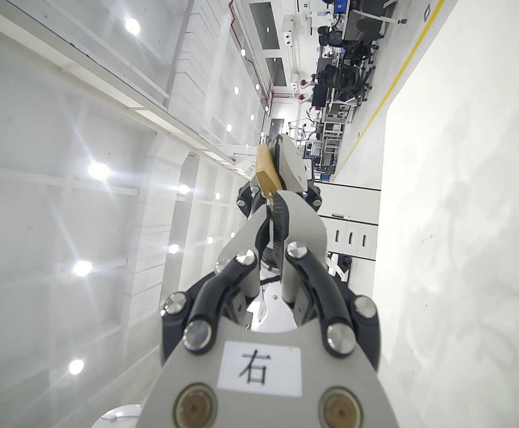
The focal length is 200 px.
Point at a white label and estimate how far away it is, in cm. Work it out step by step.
Position in the image: (251, 367)
Opposite edges: (221, 365), (301, 372)
Apparent size = sqrt((301 - 221)^2 + (372 - 365)^2) = 80 px
Real size ≈ 2.1 cm
Distance from the camera = focal length * real size / apparent size = 200 * 2.1 / 80 = 5.2 cm
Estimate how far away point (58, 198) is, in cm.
229.1
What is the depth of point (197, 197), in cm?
447.9
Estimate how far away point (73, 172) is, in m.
2.407
